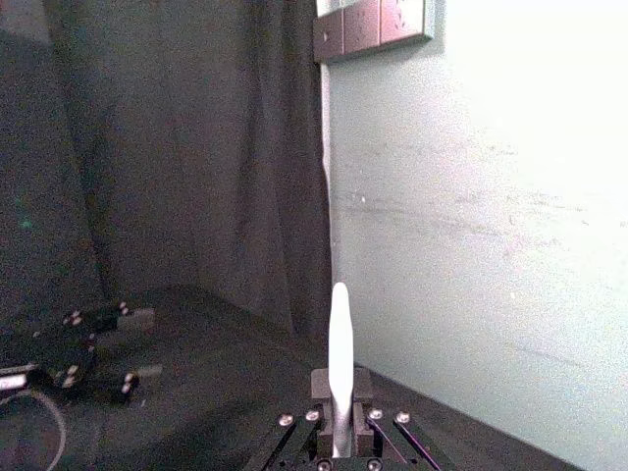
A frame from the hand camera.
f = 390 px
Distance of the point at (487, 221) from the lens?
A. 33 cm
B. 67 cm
B

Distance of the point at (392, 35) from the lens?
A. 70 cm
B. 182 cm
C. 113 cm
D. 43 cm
A

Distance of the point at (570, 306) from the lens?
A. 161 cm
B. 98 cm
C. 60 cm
C

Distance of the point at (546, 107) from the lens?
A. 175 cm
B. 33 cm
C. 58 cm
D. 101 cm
C

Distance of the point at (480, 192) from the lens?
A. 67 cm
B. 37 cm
A

